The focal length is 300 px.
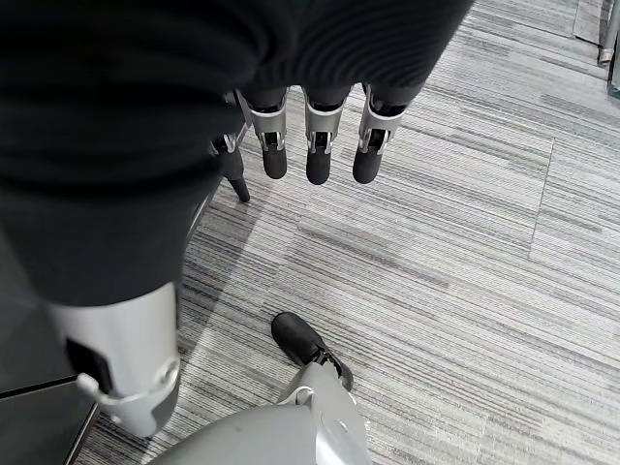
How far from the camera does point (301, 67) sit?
75 millimetres

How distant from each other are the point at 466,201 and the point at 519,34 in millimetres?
483

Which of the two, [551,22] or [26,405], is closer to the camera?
[26,405]

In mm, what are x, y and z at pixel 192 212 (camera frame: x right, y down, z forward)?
(-26, -9, 77)

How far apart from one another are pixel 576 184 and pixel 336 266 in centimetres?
53.3

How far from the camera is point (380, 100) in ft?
0.339

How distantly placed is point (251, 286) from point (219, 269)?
0.077 metres

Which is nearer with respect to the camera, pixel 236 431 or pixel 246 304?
pixel 236 431

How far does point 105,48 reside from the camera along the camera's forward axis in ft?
0.155

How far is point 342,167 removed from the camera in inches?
26.95

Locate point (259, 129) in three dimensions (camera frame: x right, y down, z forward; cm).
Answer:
(-1.9, -6.0, 15.6)

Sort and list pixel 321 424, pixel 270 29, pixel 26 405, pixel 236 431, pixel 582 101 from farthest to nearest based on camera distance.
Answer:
pixel 582 101, pixel 26 405, pixel 321 424, pixel 236 431, pixel 270 29

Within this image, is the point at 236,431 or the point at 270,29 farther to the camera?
the point at 236,431

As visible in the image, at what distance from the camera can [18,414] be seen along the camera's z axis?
25.7 centimetres

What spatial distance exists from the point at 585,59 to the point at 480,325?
2.313 ft

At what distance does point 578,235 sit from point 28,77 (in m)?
0.829

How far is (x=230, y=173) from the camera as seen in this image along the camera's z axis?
0.523ft

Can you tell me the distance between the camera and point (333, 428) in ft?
0.654

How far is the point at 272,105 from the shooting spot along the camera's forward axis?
0.134 metres

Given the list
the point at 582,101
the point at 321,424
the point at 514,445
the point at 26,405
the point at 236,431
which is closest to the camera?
the point at 236,431

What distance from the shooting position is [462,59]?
0.744 metres

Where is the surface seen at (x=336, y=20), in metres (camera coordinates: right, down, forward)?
(0.008, -0.047, 0.065)

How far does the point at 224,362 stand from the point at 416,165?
0.573 meters
